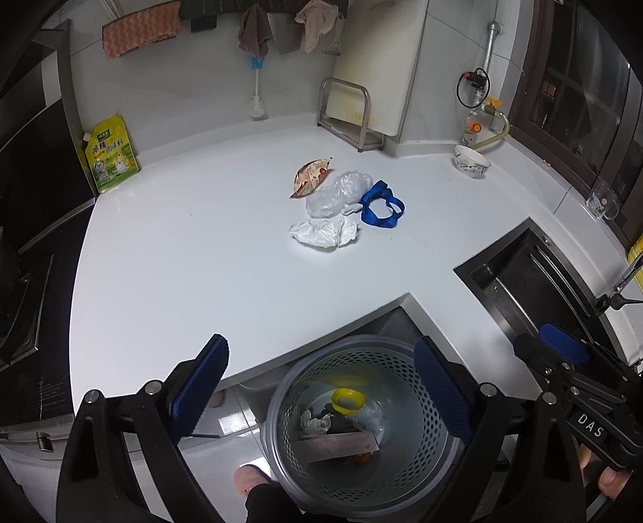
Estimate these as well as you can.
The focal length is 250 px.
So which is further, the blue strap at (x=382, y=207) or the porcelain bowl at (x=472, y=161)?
The porcelain bowl.
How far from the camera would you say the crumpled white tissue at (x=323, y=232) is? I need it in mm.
338 mm.
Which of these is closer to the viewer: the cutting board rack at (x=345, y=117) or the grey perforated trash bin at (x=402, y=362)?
The grey perforated trash bin.
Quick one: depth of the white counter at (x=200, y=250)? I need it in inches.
12.8 in.
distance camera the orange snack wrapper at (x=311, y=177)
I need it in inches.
16.8 in.
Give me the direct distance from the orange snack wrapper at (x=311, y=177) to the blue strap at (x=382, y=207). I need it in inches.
5.5 in.
